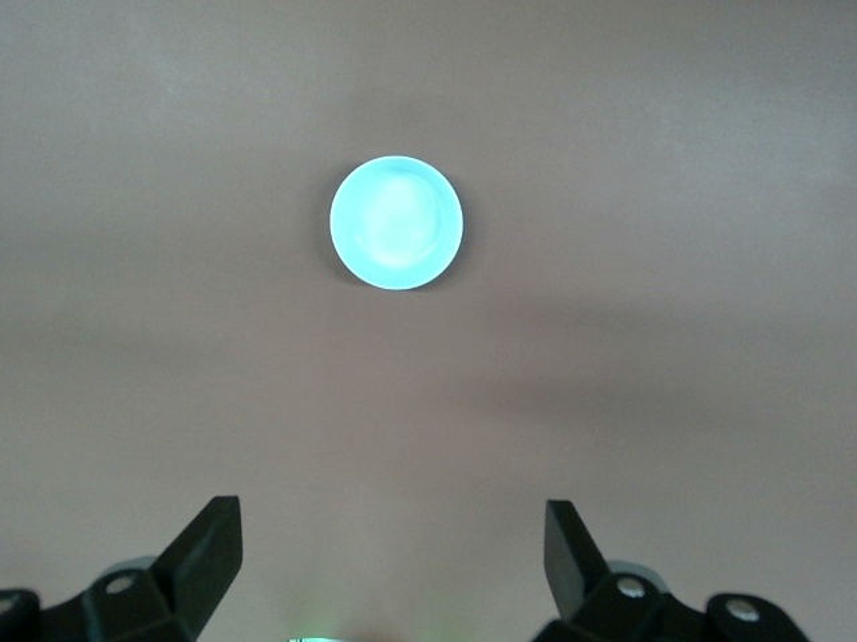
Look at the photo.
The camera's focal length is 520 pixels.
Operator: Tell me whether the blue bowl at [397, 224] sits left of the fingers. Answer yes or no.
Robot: Yes
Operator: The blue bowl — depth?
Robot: Looks like 50.8 cm.
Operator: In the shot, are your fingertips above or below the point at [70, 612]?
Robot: In the shot, the fingertips are above the point at [70, 612].
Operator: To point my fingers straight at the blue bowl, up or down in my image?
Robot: In the picture, up.
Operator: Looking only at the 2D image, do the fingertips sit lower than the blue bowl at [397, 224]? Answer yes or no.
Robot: Yes.
